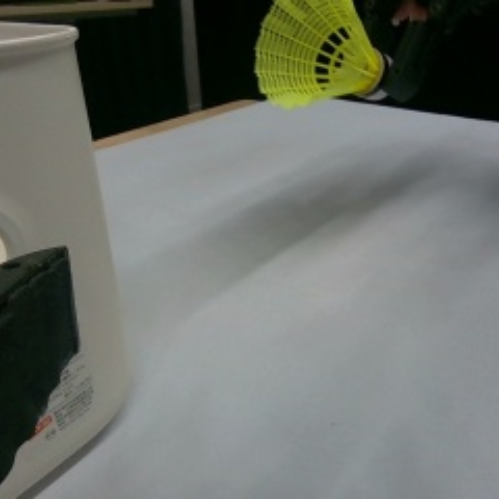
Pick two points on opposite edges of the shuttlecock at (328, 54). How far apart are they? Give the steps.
Physical span ≈ 6.6 cm
Opposite edges: (256, 54), (379, 54)
Span in the image = 379 - 256 = 123 px
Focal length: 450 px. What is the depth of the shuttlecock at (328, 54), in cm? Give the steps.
Depth = focal length · physical span / span in the image = 450 · 6.6 / 123 = 24.1 cm
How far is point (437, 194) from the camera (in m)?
0.40
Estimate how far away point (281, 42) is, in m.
0.24
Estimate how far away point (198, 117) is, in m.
0.66
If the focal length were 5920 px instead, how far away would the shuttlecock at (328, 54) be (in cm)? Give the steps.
Depth = focal length · physical span / span in the image = 5920 · 6.6 / 123 = 317.7 cm
